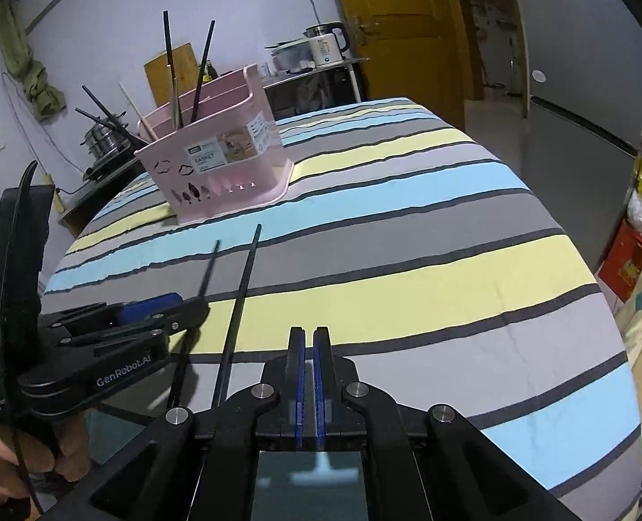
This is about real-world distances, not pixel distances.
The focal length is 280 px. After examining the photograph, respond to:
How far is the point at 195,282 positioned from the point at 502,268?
231 mm

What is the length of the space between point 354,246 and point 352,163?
0.131 m

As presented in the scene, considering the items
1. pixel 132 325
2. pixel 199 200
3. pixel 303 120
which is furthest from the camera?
pixel 303 120

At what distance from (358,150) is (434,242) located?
178 millimetres

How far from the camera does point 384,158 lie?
0.274 metres

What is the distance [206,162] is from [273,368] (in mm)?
230

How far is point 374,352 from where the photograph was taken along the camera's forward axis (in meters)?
0.138

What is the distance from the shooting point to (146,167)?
25.1 centimetres

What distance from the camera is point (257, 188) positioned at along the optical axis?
27.2 centimetres

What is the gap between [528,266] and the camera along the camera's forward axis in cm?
14.0

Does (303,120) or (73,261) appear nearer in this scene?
(73,261)

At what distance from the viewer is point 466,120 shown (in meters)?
2.026

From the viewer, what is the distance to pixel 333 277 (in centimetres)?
18.1

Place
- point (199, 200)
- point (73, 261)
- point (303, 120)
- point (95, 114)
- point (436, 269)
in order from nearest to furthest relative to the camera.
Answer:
point (436, 269) → point (199, 200) → point (73, 261) → point (303, 120) → point (95, 114)

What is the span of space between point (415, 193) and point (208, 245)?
19.4 cm

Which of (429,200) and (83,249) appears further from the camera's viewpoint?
(83,249)

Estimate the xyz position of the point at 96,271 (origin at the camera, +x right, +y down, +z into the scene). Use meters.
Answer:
(-0.315, 0.013, 0.293)

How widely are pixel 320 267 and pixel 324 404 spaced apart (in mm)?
123

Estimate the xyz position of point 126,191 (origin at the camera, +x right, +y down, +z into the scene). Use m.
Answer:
(-0.475, -0.173, 0.540)

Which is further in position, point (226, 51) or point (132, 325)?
point (226, 51)

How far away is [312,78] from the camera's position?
4.569 ft

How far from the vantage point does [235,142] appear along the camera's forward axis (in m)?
0.232

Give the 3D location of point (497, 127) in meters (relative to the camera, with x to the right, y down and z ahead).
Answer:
(1.566, -1.176, 1.851)
